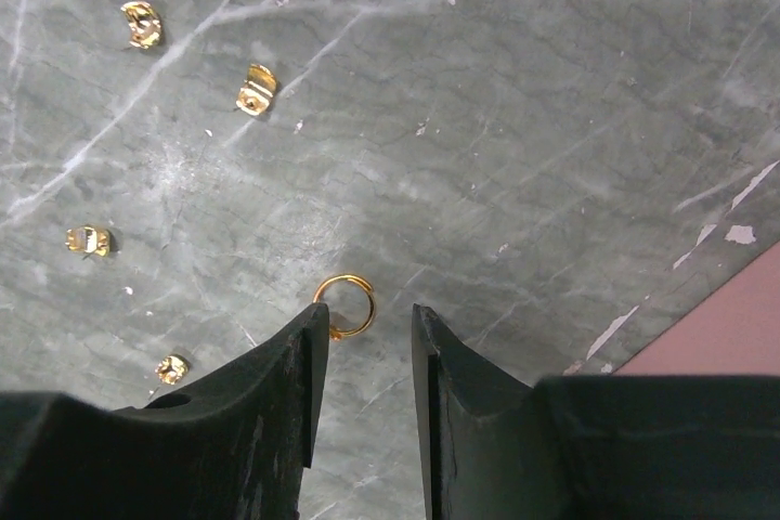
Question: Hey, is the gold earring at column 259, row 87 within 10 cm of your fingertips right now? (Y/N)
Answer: Y

